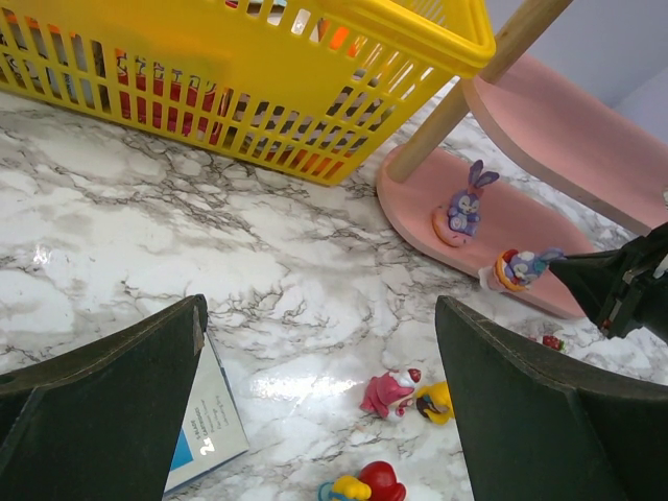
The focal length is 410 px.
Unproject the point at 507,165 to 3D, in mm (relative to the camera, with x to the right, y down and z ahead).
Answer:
(294, -155, 700)

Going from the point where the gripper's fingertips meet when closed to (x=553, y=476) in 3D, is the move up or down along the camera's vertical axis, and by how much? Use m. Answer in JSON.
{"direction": "down", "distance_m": 0.020}

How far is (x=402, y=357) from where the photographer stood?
445 millimetres

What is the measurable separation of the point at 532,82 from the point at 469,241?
186mm

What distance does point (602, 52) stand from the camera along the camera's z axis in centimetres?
77.8

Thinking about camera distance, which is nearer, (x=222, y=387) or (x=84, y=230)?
(x=222, y=387)

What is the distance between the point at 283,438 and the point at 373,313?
162 mm

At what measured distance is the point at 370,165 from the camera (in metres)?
0.558

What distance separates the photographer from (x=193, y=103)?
1.267ft

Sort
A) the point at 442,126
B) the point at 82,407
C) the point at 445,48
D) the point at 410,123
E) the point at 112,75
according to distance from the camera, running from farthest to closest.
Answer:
the point at 410,123
the point at 442,126
the point at 112,75
the point at 445,48
the point at 82,407

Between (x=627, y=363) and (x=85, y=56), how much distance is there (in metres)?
0.769

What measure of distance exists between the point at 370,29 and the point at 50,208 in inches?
12.30

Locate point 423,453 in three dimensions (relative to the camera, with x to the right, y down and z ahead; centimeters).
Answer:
(8.7, 19.8, 40.7)

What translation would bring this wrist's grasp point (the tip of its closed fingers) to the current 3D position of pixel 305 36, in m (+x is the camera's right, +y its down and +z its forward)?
(-0.018, -0.186, 0.160)

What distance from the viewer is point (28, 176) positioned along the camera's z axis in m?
0.366

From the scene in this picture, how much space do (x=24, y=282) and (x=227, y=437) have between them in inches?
8.17

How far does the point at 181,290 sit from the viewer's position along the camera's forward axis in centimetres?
37.8

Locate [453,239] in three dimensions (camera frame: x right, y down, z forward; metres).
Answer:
(0.141, -0.019, 0.494)

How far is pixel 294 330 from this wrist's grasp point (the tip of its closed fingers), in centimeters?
26.7

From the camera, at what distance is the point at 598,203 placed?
38.4cm

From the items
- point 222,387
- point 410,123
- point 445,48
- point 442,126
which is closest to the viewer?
point 445,48

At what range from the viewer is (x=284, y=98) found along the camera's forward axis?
0.370 meters

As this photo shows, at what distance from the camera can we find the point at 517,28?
341 millimetres

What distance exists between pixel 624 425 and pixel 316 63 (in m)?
0.336

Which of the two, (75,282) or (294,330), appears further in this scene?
(294,330)

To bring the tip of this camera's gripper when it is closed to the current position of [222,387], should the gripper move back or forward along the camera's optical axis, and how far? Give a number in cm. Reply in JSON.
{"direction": "forward", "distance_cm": 17.8}

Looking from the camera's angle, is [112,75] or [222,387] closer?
[222,387]
